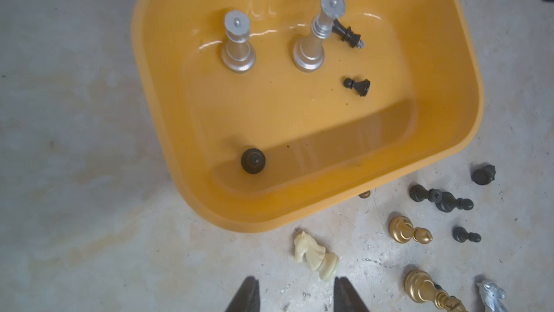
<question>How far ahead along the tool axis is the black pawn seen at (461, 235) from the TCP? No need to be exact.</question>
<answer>0.12 m</answer>
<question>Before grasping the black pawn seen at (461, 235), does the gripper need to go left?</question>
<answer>nope</answer>
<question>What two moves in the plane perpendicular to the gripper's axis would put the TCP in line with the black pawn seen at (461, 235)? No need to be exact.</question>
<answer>0.18 m to the right; 0.09 m down</answer>
